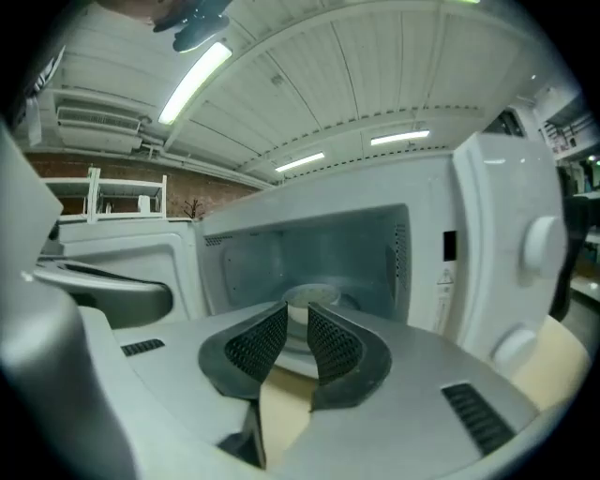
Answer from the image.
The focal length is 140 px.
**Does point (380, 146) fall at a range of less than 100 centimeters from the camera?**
no

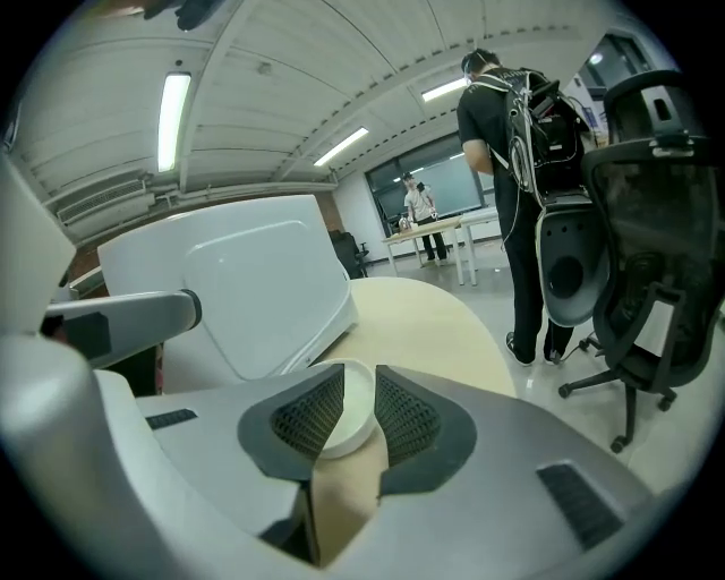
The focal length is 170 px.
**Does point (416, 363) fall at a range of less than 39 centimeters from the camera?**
yes

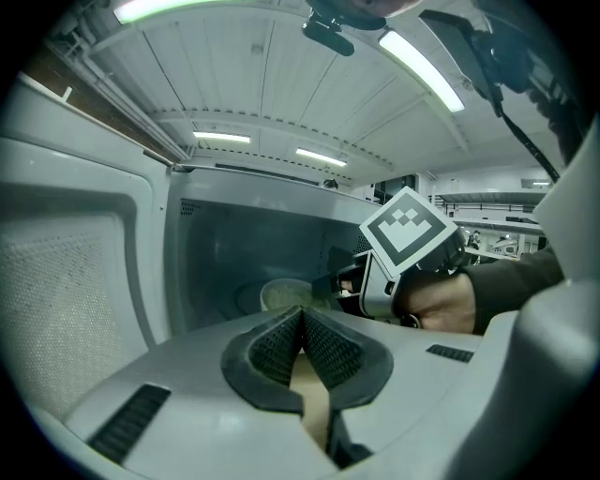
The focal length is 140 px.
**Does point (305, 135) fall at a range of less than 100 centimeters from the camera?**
no

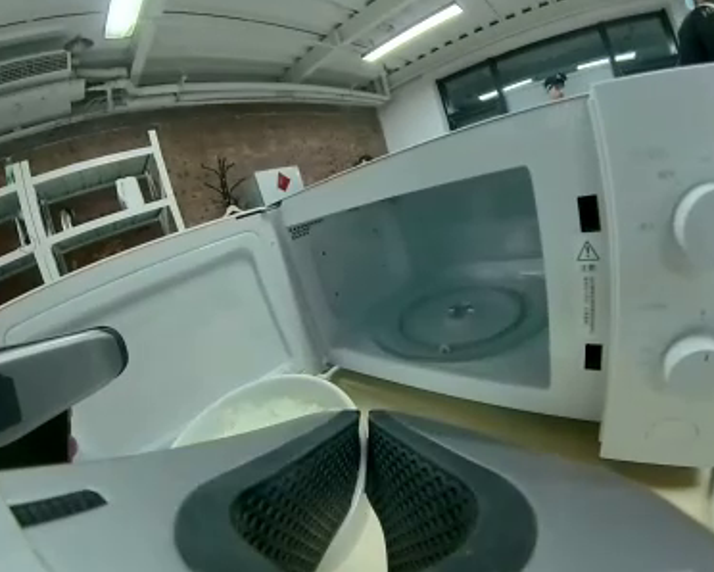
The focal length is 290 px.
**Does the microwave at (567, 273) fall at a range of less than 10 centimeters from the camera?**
no

